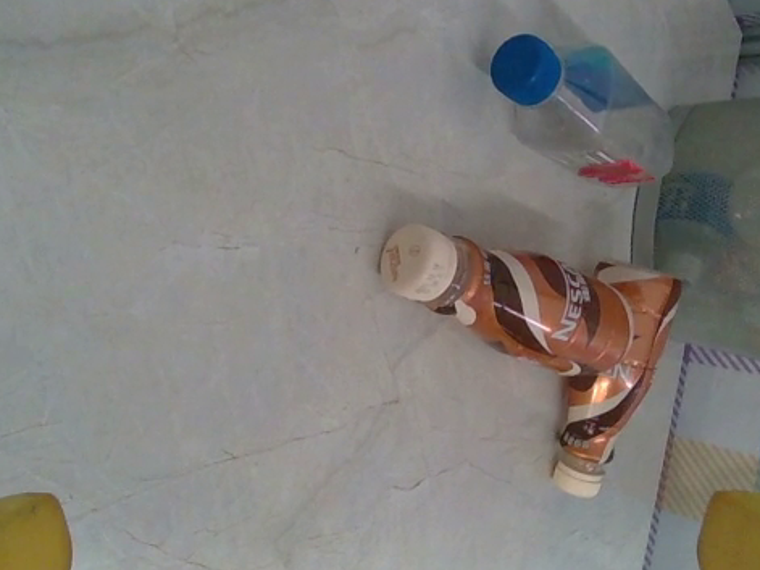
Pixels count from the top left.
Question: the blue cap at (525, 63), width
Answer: 3.5 centimeters

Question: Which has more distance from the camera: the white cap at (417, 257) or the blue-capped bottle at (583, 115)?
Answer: The blue-capped bottle

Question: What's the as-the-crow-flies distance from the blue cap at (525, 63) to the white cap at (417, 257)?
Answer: 11.3 centimeters

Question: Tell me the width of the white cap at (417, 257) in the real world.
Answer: 3.4 centimeters

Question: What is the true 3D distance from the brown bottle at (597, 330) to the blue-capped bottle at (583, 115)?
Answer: 11.1 centimeters

